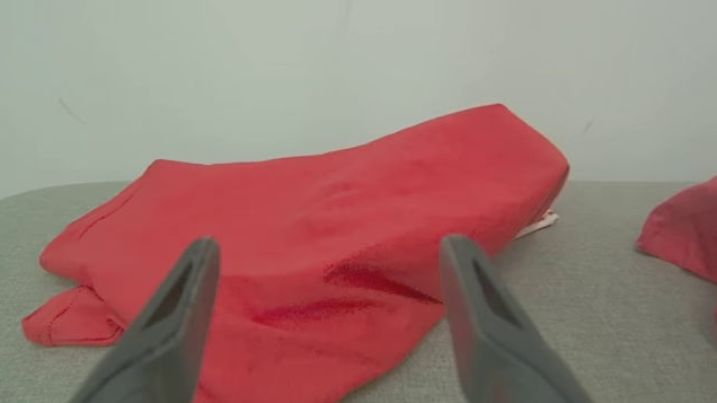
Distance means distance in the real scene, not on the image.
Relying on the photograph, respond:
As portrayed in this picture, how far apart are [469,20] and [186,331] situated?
0.572 metres

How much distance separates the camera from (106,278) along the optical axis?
28.3 cm

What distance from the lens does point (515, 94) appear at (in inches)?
24.73

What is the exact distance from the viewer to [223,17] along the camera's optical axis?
59.4 cm

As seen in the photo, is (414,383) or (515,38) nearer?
(414,383)

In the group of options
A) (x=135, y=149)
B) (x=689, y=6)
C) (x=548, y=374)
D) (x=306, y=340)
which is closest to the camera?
(x=548, y=374)

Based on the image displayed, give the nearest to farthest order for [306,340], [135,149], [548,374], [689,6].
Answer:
[548,374] → [306,340] → [689,6] → [135,149]

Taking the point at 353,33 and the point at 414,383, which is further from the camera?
the point at 353,33

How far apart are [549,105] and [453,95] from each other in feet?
0.356

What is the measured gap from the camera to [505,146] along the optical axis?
0.324 metres

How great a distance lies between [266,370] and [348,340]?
40 millimetres

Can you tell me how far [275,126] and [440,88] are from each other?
0.192 metres

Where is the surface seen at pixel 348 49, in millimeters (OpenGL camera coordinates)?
(-10, 165, -608)

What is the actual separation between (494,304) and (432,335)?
7.76 inches

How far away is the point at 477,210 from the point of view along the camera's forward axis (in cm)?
28.4

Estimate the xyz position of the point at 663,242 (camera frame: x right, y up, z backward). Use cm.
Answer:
(19.3, -2.6, -35.4)

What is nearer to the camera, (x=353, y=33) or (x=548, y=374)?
(x=548, y=374)

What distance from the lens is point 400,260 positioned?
260mm

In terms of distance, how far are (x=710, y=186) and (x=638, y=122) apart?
0.343m

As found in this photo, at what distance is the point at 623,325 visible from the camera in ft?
0.962

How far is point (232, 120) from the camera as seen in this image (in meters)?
0.640

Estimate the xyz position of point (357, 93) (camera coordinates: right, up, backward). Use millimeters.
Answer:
(0, 121, -628)

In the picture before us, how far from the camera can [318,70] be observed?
61.7cm
